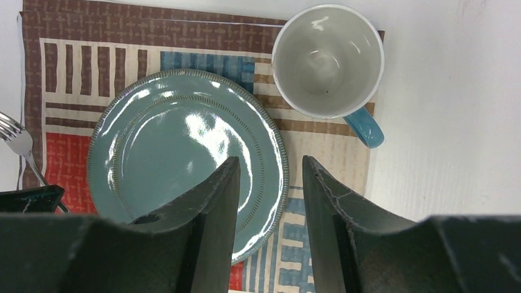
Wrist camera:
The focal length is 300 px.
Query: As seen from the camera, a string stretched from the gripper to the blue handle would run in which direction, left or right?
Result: right
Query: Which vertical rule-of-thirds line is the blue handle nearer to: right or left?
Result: right
